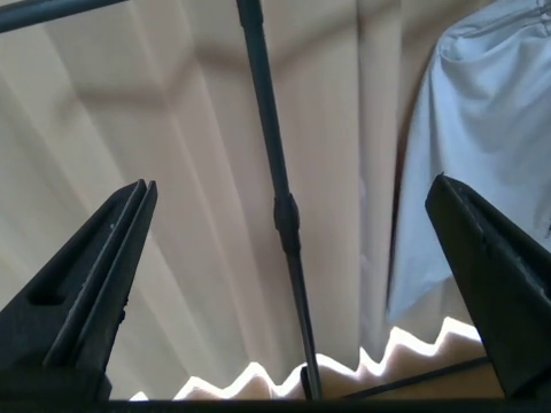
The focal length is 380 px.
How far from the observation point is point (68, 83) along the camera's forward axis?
442mm

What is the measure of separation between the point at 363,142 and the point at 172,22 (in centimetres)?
31.4

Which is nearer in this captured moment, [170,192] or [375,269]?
[170,192]

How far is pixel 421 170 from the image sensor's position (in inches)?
24.24

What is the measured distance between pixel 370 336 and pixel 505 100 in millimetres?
657

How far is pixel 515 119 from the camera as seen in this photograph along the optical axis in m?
0.509

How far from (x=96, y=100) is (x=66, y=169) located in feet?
0.447

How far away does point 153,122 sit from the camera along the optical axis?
1.704ft

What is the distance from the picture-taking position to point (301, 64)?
50.8 cm

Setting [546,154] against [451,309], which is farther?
[451,309]

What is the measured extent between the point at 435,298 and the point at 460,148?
1.564 ft

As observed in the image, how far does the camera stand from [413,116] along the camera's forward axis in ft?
1.879

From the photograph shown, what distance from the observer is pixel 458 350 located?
1062 millimetres

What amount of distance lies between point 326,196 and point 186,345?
1.743 ft

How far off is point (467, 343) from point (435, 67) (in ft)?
2.870

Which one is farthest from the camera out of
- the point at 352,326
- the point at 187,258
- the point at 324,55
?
the point at 352,326

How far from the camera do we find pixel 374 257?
0.752 meters

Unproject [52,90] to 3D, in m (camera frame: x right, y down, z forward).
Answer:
(-0.275, -0.144, 0.448)

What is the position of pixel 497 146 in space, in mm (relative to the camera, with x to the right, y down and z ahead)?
(322, -88, 552)

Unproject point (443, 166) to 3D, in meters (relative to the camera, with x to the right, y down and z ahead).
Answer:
(0.260, -0.062, 0.588)

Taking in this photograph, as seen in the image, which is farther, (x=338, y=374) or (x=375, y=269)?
(x=338, y=374)

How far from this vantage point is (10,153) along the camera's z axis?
19.84 inches

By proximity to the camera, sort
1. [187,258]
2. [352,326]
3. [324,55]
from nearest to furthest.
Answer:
1. [324,55]
2. [187,258]
3. [352,326]
